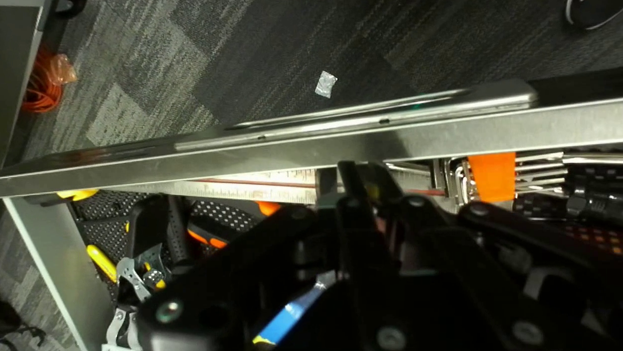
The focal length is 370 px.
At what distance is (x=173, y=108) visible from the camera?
4.372 ft

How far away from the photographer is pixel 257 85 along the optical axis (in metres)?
1.193

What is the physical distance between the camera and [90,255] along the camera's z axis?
0.386 metres

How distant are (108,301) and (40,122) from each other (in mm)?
1562

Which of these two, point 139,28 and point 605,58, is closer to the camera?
point 605,58

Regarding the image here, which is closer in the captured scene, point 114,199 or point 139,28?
point 114,199

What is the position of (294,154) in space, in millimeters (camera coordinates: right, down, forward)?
(-9, -11, 198)

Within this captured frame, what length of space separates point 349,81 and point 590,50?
59.5 cm

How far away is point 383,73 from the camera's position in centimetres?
105.6

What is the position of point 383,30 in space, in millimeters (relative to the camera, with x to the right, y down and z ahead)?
(201, -402, 1023)

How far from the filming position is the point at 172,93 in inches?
51.69

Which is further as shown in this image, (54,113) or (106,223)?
(54,113)

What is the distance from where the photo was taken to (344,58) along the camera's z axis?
108.0 cm

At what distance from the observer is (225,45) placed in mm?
1190

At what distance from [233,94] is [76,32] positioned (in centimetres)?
69.7

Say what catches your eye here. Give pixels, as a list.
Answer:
- steel ruler [260,188]
- orange hex-key holder [491,177]

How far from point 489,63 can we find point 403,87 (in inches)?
8.91

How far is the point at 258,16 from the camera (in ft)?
3.697
